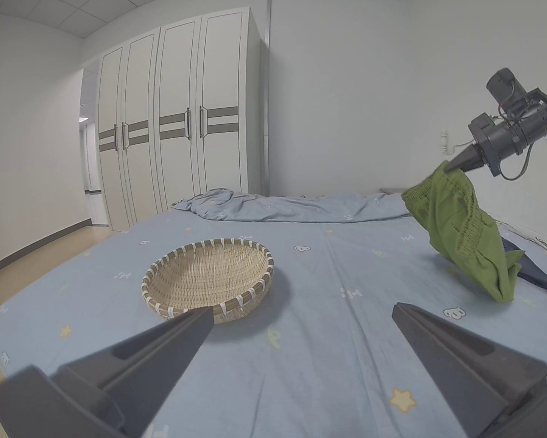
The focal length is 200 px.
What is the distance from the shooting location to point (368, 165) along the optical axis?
1.733 metres

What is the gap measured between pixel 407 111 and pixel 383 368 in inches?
85.12

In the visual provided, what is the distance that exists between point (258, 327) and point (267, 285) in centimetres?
7.8

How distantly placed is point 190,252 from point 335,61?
2.014 metres

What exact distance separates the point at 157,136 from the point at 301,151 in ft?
4.175

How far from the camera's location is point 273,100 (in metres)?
1.689

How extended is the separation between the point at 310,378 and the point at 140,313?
357 mm

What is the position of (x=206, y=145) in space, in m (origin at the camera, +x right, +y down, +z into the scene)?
(-0.511, -0.544, 1.397)

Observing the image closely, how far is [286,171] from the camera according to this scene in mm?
1882

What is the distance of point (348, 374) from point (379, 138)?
196.9cm

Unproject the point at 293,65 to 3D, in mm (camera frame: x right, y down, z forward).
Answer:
(151, -1453, 1556)

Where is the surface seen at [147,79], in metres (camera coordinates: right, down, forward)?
(-1.086, -1.131, 1.282)

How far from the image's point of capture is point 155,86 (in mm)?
1298

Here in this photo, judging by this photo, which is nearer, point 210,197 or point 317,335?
point 317,335

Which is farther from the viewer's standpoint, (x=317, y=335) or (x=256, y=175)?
(x=256, y=175)

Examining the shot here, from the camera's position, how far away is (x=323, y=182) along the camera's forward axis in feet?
6.097

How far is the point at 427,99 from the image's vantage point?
1276 millimetres

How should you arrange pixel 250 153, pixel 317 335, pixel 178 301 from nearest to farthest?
pixel 317 335 < pixel 178 301 < pixel 250 153

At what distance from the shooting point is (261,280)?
0.333 m

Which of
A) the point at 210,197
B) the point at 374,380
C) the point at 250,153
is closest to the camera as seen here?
the point at 374,380

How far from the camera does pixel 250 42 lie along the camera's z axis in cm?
120.1

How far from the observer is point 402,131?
1.579 m
